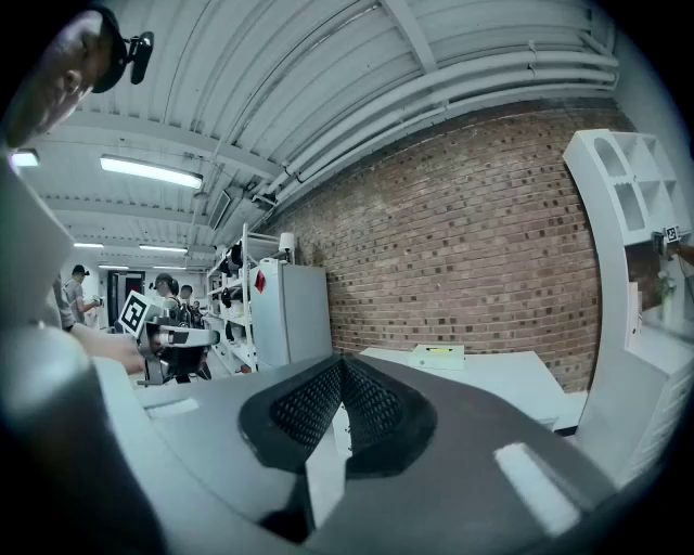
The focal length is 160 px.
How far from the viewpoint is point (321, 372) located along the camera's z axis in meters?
0.085

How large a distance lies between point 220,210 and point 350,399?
2943 mm

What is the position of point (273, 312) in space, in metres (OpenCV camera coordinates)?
(-0.556, 0.279, 1.163)

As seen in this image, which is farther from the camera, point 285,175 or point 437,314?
point 285,175

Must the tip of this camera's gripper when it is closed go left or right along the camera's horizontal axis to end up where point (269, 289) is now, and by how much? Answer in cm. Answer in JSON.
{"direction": "left", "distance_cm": 59.4}

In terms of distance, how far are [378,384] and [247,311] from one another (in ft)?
5.434

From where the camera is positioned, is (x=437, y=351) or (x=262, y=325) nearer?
(x=437, y=351)

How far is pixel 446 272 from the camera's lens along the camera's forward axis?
1.009 meters

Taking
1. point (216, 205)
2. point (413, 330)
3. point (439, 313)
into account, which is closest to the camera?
point (439, 313)

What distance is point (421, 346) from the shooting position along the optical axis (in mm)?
1054

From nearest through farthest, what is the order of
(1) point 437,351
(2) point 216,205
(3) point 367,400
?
(3) point 367,400
(1) point 437,351
(2) point 216,205

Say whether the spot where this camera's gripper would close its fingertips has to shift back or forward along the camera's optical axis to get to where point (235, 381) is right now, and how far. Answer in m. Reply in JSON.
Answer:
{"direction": "back", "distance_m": 0.046}

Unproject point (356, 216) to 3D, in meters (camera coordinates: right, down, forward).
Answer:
(0.081, -0.548, 1.456)

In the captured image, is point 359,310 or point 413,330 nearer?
point 413,330

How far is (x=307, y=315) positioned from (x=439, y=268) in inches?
42.59

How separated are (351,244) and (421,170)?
852 millimetres

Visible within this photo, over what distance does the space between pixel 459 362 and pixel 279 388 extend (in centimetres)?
103.2

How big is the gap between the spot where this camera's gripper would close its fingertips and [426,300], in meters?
1.136

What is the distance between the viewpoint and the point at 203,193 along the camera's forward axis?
1453 mm

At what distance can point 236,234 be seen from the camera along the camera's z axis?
2.942 m

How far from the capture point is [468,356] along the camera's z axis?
0.868 meters

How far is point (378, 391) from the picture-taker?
0.072 m

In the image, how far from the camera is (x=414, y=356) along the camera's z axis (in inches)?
36.05

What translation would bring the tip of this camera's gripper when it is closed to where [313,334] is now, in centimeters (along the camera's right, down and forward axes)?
(-28.3, 45.4, 125.2)

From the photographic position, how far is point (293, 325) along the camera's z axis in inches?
47.56

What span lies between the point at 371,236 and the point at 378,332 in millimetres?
802

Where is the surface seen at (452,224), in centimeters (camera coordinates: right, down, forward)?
(71.4, -34.6, 97.7)
